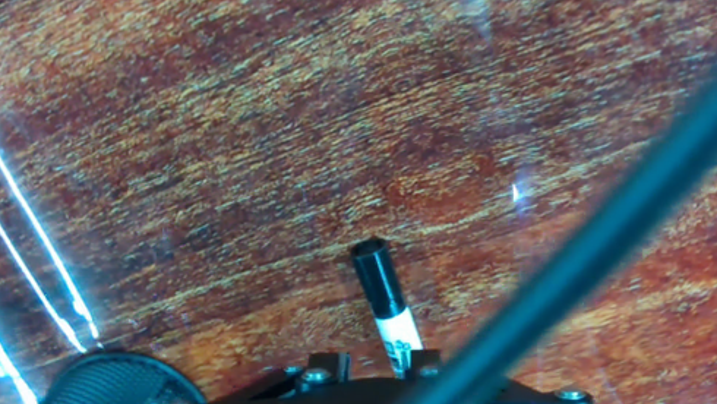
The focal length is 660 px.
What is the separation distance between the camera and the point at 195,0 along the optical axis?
9.88 inches

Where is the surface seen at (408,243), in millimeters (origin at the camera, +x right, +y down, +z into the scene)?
(21, 18, 279)

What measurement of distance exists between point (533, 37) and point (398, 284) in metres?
0.11

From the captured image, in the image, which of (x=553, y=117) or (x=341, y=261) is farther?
(x=341, y=261)

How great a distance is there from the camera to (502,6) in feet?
0.79

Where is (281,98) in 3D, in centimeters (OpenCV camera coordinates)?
(-3.0, -4.1, 26.1)

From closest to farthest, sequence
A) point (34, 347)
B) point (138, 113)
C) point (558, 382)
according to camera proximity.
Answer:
point (138, 113) → point (558, 382) → point (34, 347)

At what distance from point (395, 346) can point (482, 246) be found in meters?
0.06

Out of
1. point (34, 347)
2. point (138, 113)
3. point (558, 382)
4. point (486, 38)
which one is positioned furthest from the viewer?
point (34, 347)

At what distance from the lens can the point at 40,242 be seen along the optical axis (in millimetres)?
295

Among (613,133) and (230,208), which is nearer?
(613,133)

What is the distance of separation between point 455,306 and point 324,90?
0.358 feet

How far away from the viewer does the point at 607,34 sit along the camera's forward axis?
0.791ft

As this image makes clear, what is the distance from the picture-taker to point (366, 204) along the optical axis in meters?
0.28

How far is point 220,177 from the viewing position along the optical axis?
276 mm

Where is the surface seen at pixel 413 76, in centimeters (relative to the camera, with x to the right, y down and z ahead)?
(2.1, -4.8, 25.4)

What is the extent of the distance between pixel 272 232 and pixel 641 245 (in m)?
0.15

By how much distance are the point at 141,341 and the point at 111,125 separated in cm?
10.2

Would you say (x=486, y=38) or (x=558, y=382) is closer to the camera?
(x=486, y=38)

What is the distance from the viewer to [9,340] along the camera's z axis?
12.41 inches

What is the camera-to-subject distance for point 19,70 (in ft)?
0.88

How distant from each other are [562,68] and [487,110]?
3.2cm

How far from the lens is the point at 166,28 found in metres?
0.26
